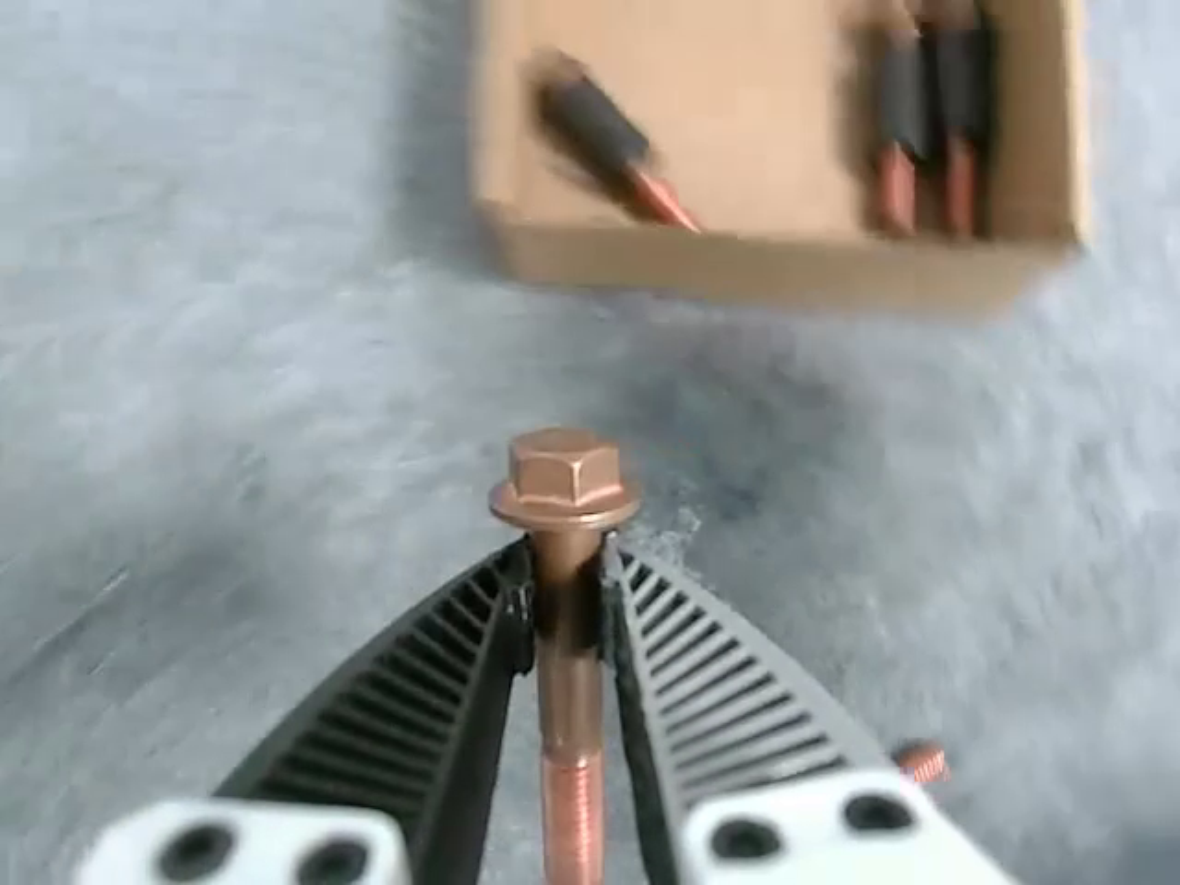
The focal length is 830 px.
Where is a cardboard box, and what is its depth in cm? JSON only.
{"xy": [747, 93], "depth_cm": 26.9}
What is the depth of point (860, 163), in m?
0.263
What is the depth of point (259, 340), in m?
0.262
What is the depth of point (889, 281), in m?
0.237
